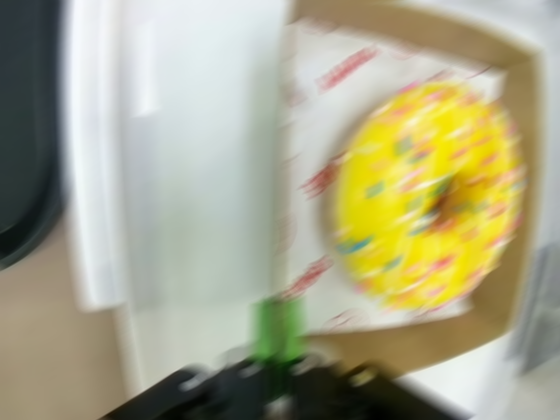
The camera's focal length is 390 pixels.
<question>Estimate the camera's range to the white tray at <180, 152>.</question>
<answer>16.8 cm</answer>
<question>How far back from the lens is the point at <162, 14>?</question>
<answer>14.8 cm</answer>
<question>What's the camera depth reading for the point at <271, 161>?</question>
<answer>18.3 cm</answer>
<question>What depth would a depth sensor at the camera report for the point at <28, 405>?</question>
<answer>17.7 cm</answer>
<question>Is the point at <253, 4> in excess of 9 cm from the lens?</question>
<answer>Yes</answer>
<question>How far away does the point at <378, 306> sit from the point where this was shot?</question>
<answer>17.3 cm</answer>
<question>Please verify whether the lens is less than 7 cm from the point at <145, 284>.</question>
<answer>No</answer>
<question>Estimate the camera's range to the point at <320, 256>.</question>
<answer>16.0 cm</answer>
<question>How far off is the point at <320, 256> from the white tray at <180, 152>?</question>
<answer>7.6 cm</answer>
